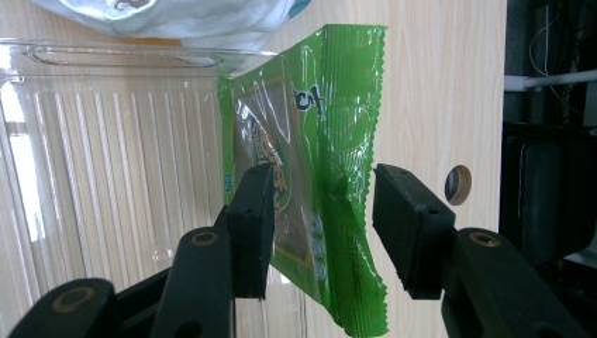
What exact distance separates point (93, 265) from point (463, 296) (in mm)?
227

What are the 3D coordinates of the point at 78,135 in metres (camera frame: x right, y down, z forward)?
(-0.141, -0.021, 0.194)

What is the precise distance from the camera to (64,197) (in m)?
0.195

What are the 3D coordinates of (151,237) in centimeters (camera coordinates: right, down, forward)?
(-10.6, 5.0, 22.0)

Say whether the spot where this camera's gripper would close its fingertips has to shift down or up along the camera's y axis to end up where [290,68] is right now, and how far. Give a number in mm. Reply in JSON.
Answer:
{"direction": "up", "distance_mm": 38}

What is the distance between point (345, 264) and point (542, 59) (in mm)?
1819

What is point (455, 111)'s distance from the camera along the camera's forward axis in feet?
1.136

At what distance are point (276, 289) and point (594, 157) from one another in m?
1.117

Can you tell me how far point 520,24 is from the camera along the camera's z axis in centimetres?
132.3

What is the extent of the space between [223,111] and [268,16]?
0.277ft

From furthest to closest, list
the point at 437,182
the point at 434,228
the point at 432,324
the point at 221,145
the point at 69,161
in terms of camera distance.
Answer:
the point at 432,324 > the point at 437,182 > the point at 221,145 > the point at 69,161 > the point at 434,228

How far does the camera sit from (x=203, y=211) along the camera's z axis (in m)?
0.235

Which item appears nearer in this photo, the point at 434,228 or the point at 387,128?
the point at 434,228

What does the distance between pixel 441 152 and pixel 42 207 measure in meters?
0.359

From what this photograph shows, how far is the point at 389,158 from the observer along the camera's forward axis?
31.2 centimetres

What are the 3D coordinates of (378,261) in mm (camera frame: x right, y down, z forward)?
(84, 97, 321)

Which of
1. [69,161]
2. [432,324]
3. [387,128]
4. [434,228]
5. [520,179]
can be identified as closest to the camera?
[434,228]

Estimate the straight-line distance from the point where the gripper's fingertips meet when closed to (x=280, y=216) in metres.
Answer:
0.036

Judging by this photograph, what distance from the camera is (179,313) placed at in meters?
0.048

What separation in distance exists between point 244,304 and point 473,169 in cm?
30.7

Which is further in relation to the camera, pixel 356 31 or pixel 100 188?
pixel 100 188

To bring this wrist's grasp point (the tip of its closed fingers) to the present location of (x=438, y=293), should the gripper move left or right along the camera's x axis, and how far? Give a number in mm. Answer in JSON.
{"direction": "right", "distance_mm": 28}

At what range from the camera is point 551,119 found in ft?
4.933

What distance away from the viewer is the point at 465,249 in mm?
65

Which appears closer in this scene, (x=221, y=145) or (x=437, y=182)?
(x=221, y=145)

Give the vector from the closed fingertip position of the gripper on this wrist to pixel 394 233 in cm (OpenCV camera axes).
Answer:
(1.9, 1.2, -2.4)

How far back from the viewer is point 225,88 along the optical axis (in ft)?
0.715
